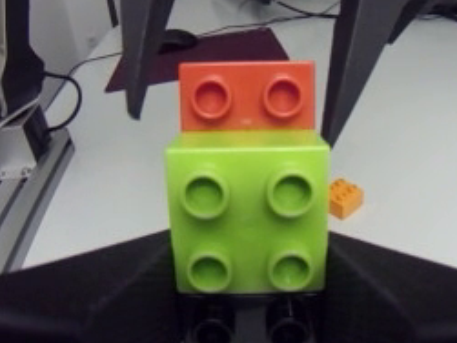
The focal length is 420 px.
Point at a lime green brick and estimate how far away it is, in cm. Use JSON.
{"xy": [248, 214], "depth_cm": 8.2}
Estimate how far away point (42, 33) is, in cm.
222.6
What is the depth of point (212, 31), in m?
0.99
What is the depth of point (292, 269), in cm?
8.4
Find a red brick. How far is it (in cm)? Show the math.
Location: (250, 95)
Edges: (179, 97), (316, 94)
Span in the image = √((316 - 179)² + (97 - 94)²) = 137 px
True span ≈ 3.3 cm
Depth = focal length · true span / span in the image = 420 · 3.3 / 137 = 10.1 cm
